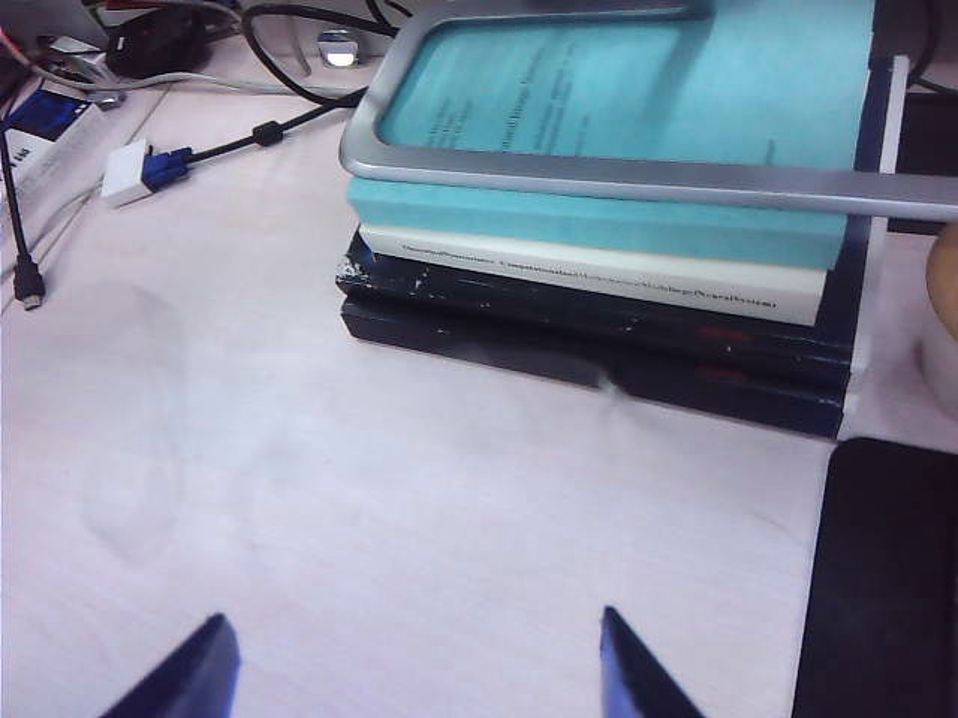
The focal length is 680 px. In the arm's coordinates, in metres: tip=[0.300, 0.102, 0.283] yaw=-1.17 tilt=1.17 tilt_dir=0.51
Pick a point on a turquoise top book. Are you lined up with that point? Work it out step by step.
Turquoise top book: pixel (756, 83)
Going straight down, the gripper lands: below the picture
Gap right in the picture ≈ 0.108 m
Gap up in the picture ≈ 0.285 m
Picture right, in the arm's axes = (cos(yaw), sin(yaw)) = (cos(-1.17), sin(-1.17)) = (0.390, -0.921)
Picture up, in the arm's axes = (-sin(yaw), cos(yaw)) = (0.921, 0.390)
Move = gap right · picture right + gap up · picture up = 0.108 · (0.390, -0.921) + 0.285 · (0.921, 0.390) = (0.305, 0.012) m
Target = tip + move = (0.300, 0.102) + (0.305, 0.012) = (0.605, 0.114) m
Distance to move = √(0.305² + 0.012²) = 0.305 m
Lined up (within 0.02 m)? 0.305 ≥ 0.02, so no
